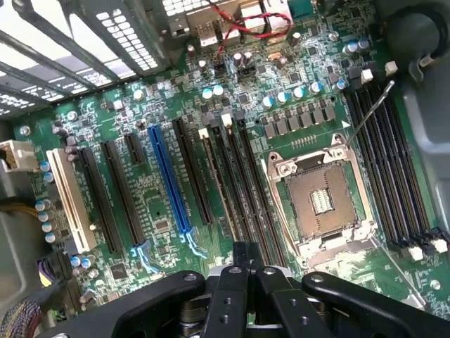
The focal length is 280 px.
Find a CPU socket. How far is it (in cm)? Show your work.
Pixel: (322, 201)
Opposite edges: (307, 154), (337, 253)
Size in pixels = √((337 - 307)² + (253 - 154)²) = 103 px
True size ≈ 8.7 cm
Depth = focal length × true size / size in pixels = 280 × 8.7 / 103 = 23.7 cm
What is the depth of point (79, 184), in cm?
23.3
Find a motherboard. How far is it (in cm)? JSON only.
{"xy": [176, 162], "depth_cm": 23.4}
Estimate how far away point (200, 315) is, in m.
0.101
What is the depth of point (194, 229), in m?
0.235
